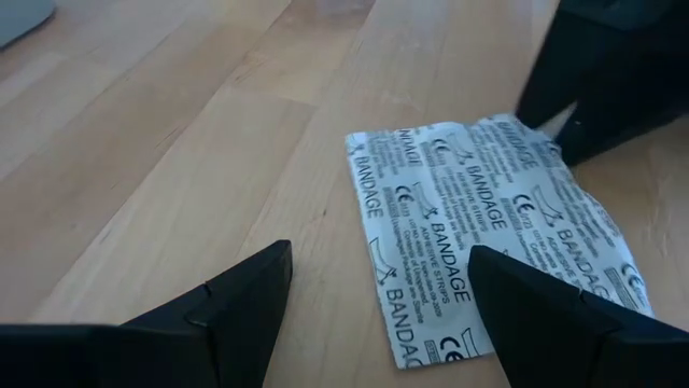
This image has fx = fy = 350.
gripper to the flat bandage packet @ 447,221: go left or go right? Right, judging by the image.
